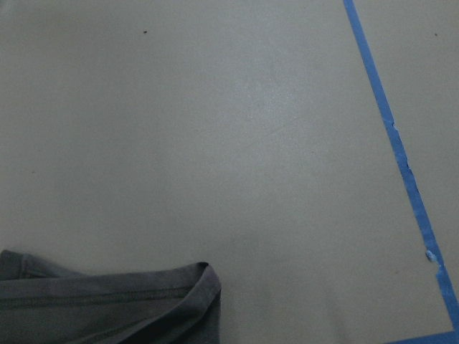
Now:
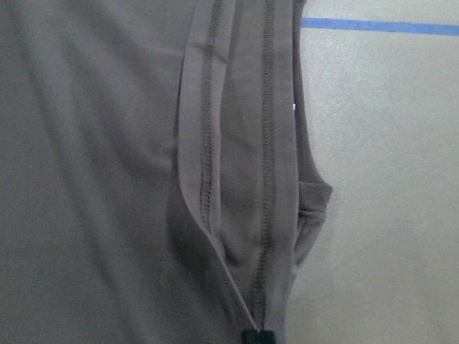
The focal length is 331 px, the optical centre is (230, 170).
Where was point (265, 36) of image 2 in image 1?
out of view
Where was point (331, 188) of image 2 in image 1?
out of view
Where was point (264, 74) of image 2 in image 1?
out of view
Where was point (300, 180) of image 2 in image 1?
out of view
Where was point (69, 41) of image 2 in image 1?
out of view
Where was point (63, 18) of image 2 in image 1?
out of view
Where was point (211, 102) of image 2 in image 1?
out of view
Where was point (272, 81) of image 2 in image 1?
out of view
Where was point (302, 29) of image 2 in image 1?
out of view
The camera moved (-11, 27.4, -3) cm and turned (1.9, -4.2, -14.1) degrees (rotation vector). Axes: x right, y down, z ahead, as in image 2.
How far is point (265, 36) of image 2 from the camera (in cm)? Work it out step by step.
Same point in image 1: out of view, so can't triangulate
Depth: about 25.3 cm
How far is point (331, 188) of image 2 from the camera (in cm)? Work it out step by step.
Same point in image 1: out of view, so can't triangulate
Depth: about 21.0 cm
